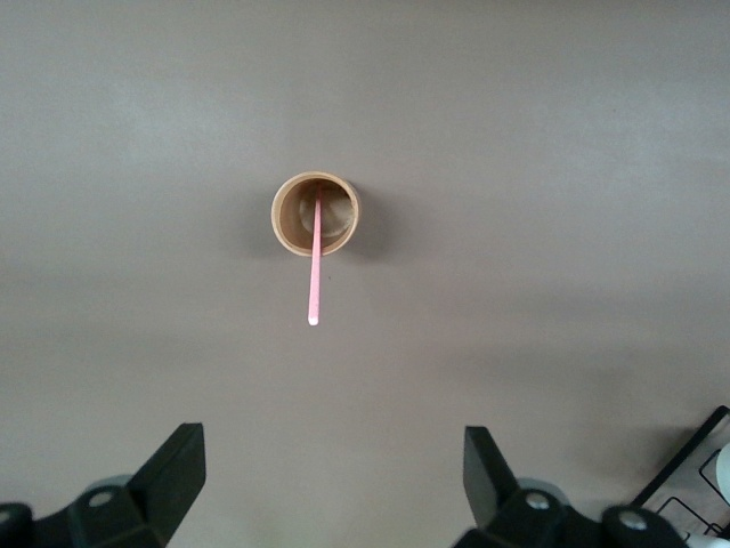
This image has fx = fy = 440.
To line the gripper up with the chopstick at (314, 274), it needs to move 3 centimeters to the left.
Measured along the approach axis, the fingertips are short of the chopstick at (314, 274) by 22 centimeters.
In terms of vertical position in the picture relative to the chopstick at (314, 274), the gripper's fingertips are further down.
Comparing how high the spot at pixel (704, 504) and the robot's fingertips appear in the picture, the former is lower.
